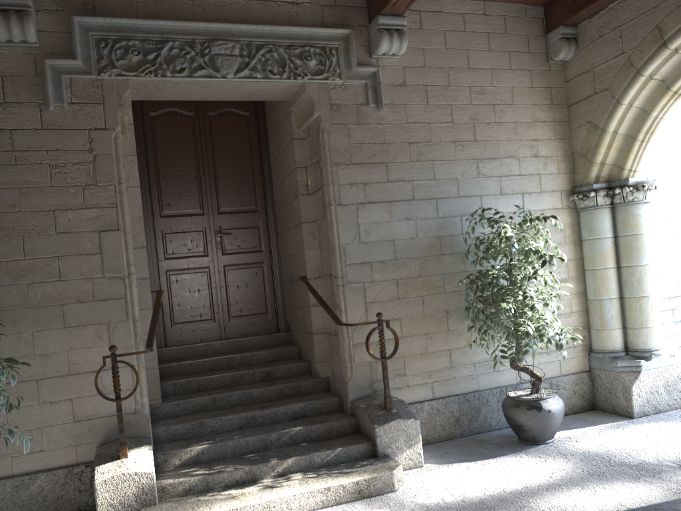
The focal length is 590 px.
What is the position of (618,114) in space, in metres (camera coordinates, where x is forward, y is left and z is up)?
(4.18, -1.97, 1.20)

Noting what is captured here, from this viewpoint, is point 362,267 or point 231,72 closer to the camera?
point 231,72

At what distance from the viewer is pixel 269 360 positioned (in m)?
4.67

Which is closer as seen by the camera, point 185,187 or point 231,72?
point 231,72

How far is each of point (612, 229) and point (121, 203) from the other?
137 inches

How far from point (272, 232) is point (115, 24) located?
2.01m

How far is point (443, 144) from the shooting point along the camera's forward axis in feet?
13.9

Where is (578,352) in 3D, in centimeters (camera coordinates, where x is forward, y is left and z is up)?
(459, -185, -54)

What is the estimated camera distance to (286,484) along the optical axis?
326 cm

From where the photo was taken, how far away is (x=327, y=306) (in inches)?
158

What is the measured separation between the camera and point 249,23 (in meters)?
3.75

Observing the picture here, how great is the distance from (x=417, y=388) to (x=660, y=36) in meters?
2.79

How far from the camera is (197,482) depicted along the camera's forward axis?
3254 mm

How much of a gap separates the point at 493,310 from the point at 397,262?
76cm

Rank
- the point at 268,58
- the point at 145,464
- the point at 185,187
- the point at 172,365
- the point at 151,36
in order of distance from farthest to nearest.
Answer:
1. the point at 185,187
2. the point at 172,365
3. the point at 268,58
4. the point at 151,36
5. the point at 145,464

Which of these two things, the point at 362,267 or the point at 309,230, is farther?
the point at 309,230

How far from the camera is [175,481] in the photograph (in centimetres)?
322

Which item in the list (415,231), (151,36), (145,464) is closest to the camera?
(145,464)

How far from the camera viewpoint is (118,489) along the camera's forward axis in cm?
309

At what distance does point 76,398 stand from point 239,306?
68.0 inches

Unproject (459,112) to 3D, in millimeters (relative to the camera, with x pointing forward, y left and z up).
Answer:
(4291, -865, 1244)

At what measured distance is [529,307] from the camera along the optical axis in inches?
149

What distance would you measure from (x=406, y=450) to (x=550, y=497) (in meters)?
0.91
